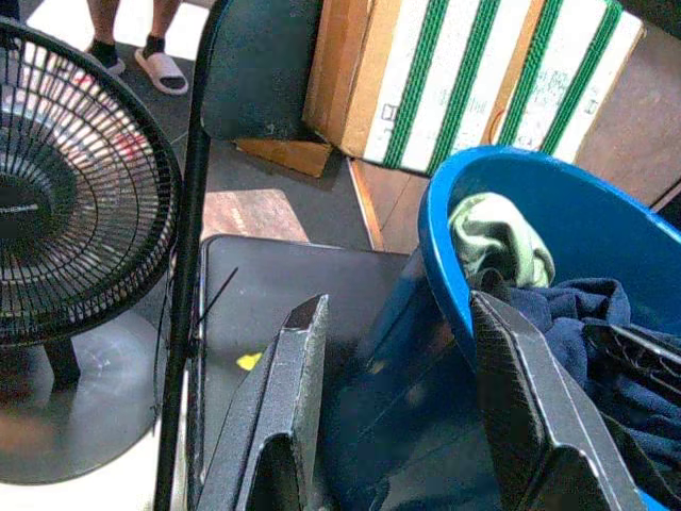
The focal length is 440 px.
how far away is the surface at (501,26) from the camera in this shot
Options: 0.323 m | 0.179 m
0.323 m

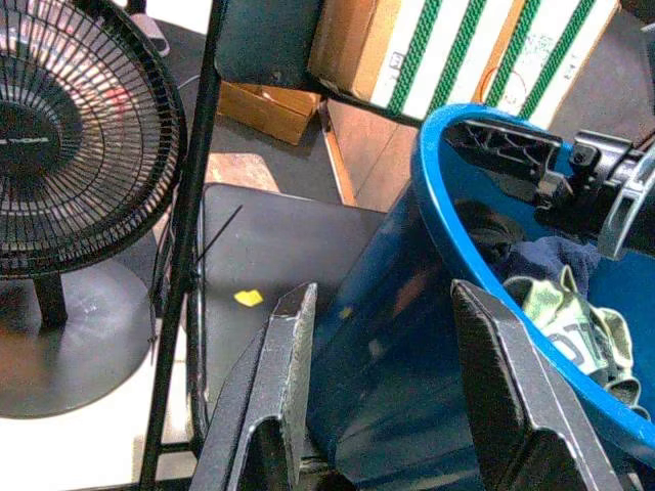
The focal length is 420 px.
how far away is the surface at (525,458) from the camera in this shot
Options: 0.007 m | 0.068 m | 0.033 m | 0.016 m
0.068 m

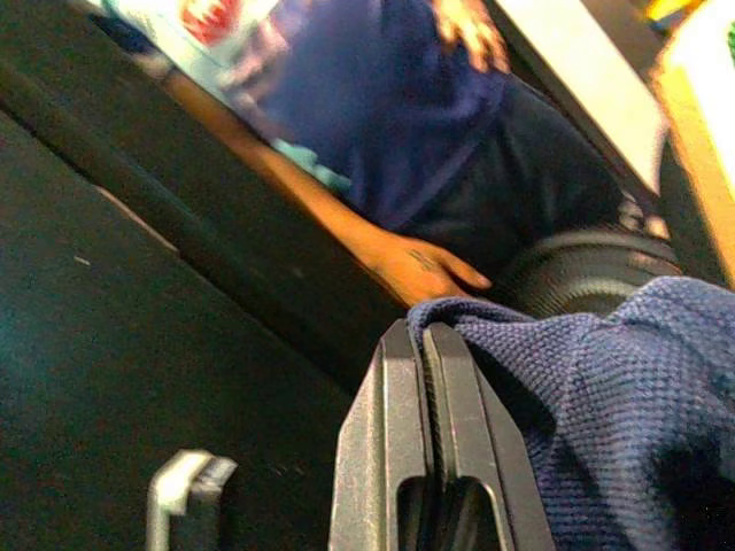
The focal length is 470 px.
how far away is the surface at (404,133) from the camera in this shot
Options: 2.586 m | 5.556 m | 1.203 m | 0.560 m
0.560 m

